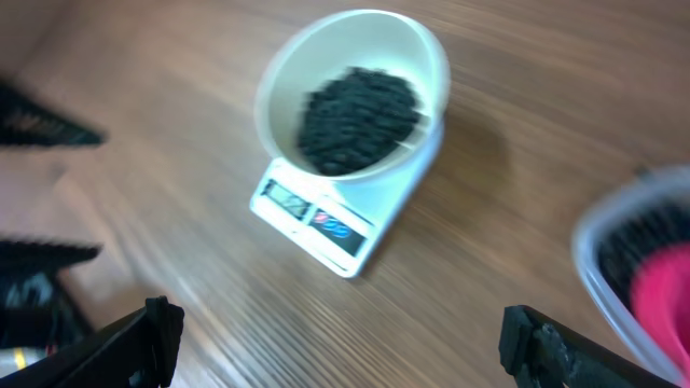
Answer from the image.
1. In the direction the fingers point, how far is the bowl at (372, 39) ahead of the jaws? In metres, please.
0.301
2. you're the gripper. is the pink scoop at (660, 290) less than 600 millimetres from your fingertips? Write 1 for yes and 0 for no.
1
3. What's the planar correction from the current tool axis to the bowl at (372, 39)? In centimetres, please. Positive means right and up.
2.8, 6.7
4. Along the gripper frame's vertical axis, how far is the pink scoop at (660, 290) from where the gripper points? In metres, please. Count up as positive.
-0.075
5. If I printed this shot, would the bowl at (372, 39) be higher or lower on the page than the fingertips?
higher
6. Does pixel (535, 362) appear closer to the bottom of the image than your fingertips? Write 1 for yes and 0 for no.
1
